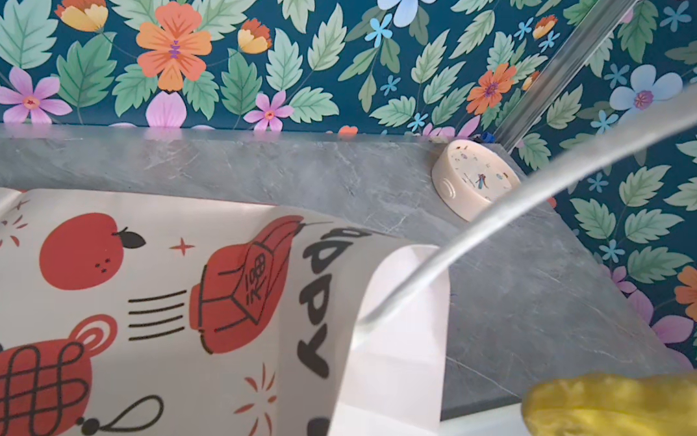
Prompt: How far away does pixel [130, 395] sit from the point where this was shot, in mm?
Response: About 162 millimetres.

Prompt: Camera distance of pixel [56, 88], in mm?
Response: About 393 millimetres.

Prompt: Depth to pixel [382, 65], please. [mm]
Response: About 572 millimetres.

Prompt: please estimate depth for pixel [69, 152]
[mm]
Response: About 377 millimetres.

